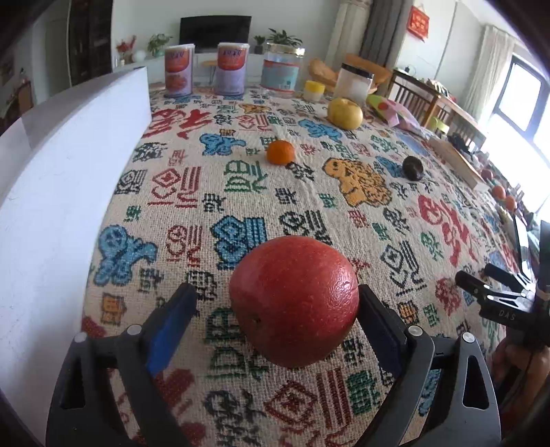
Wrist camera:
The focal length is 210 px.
Which one is physically more compact, the red apple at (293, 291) or the small orange at (281, 152)?
1. the small orange 2. the red apple
-> 1. the small orange
Relative to the photo, should the red apple be pushed down or up so it arrives at the small orange at (281, 152)?
1. up 2. down
-> 1. up
Compared with the red apple, is the small orange at (281, 152) closer to the camera or farther from it?
1. closer 2. farther
-> 2. farther
